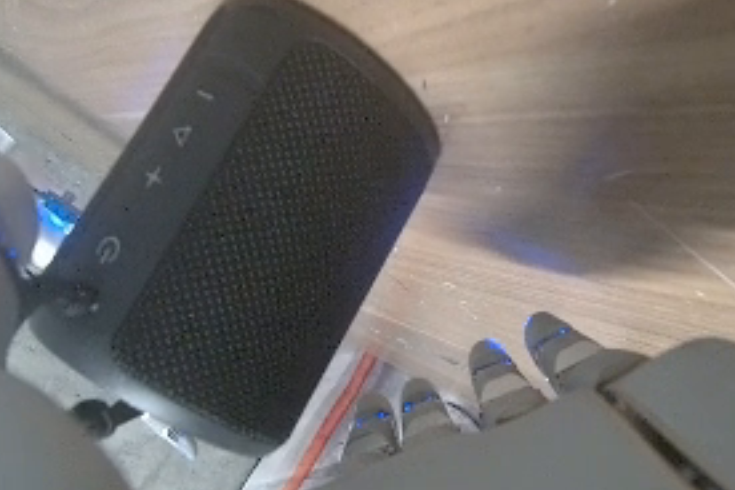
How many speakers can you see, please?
There is one speaker.
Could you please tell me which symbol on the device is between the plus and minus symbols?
The triangle symbol is between the plus and minus symbols.
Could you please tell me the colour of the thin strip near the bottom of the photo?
The thin strip is orange-red.
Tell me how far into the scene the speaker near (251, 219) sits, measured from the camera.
The speaker near (251, 219) is at a depth of 14.7 centimetres.
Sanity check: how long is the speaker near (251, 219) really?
Measured along its longest side, the speaker near (251, 219) is about 10.1 centimetres.
